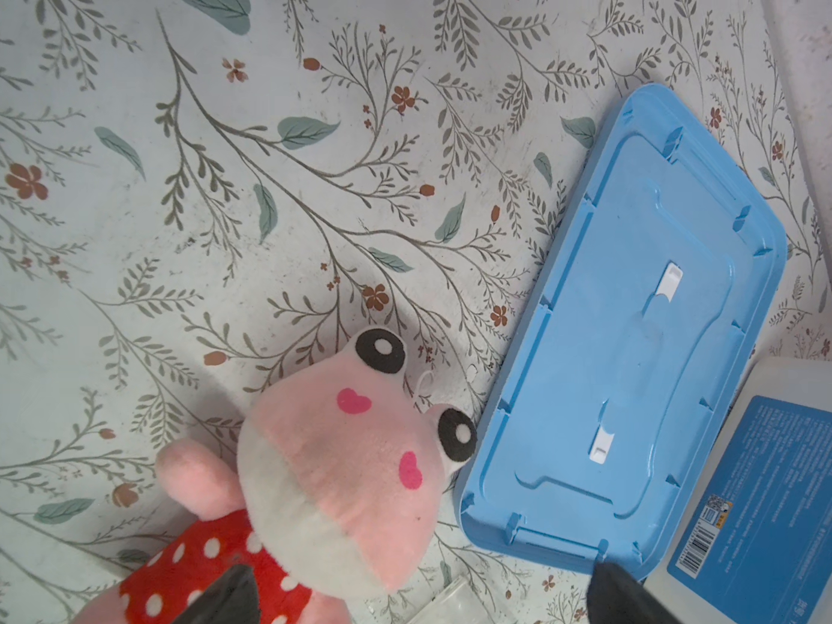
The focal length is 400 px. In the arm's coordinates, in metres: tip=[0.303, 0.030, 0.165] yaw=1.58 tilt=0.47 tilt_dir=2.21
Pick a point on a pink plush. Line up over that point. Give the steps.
Pink plush: at (324, 513)
Spot straight below the gripper: (347, 447)
Offset right in the image ≈ -0.011 m
Offset up in the image ≈ -0.025 m
Image right, in the arm's axes = (cos(yaw), sin(yaw)) = (cos(1.58), sin(1.58)) = (-0.009, 1.000)
Image up, in the arm's axes = (-sin(yaw), cos(yaw)) = (-1.000, -0.009)
Move = offset right × image right + offset up × image up = -0.011 × (-0.009, 1.000) + (-0.025) × (-1.000, -0.009) = (0.025, -0.011) m
Target = tip + move = (0.303, 0.030) + (0.025, -0.011) = (0.328, 0.019) m
Length of the move = √(0.025² + (-0.011)²) = 0.027 m
Lined up already (within 0.02 m)? 0.027 ≥ 0.02, so no
